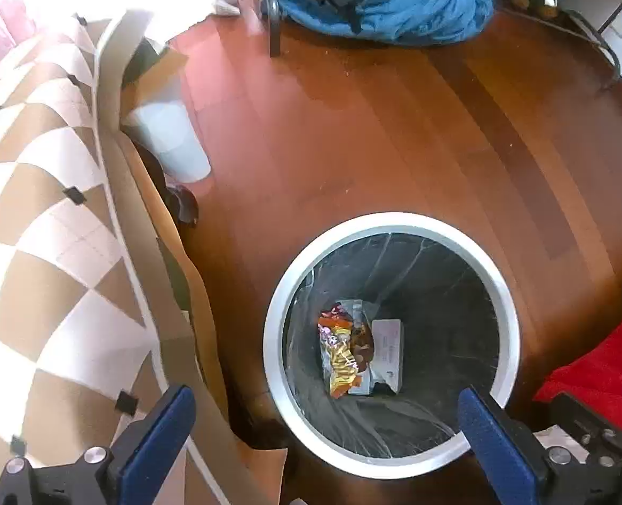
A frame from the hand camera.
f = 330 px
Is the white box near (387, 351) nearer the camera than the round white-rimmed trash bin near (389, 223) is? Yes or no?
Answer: No.
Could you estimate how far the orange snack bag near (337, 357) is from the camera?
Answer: Approx. 41.8cm.
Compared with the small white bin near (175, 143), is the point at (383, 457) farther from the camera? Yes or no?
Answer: No.
